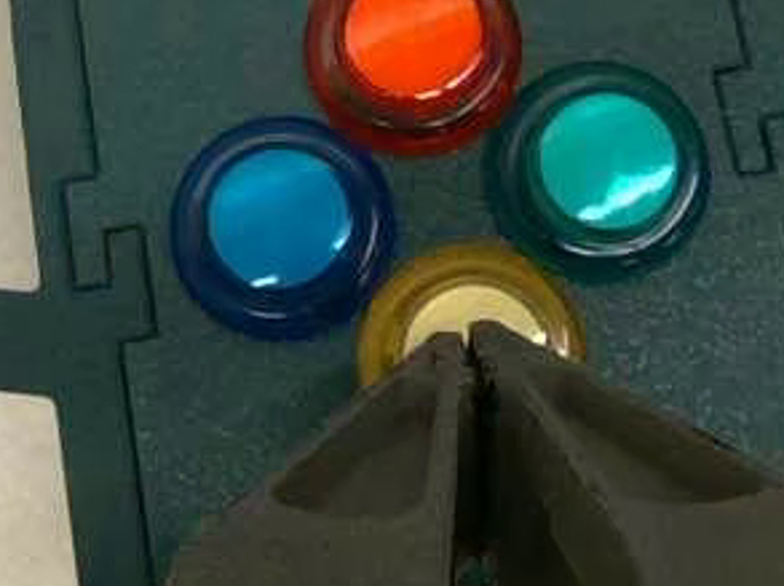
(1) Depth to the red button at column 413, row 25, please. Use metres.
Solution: Around 0.168 metres
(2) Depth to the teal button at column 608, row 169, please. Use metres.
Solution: Around 0.164 metres
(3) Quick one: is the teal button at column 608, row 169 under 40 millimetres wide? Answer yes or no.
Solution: Yes
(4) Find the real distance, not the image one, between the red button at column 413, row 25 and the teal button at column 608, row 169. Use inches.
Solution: Around 1.4 inches
